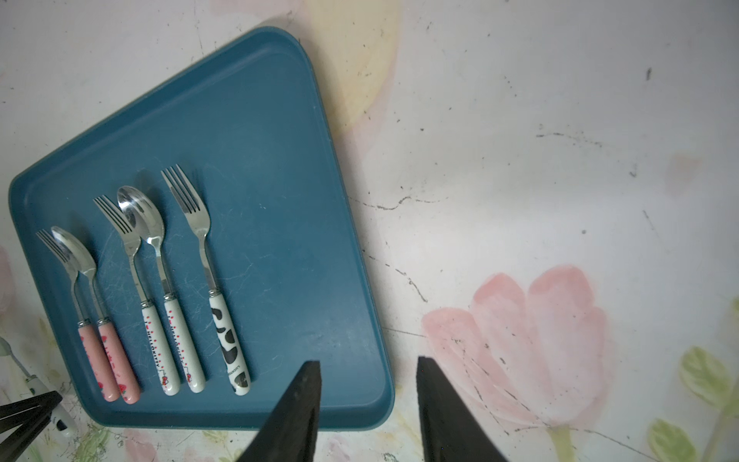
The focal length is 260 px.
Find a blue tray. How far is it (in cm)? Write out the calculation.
Position in the image: (234, 121)
Edges: (149, 93), (238, 428)
Apparent span = sqrt((238 - 149)^2 + (428 - 93)^2) = 347 px
Actual span: about 28.0 cm
Depth = focal length * actual span / apparent span = 260 * 28.0 / 347 = 21.0 cm
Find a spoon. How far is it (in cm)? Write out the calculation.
Position in the image: (139, 210)
Edges: (130, 187), (205, 379)
Apparent span = sqrt((205 - 130)^2 + (379 - 187)^2) = 206 px
Actual span: about 17.1 cm
Depth = focal length * actual span / apparent span = 260 * 17.1 / 206 = 21.6 cm
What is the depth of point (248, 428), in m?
0.232
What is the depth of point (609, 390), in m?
0.152
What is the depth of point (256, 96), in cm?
18.7
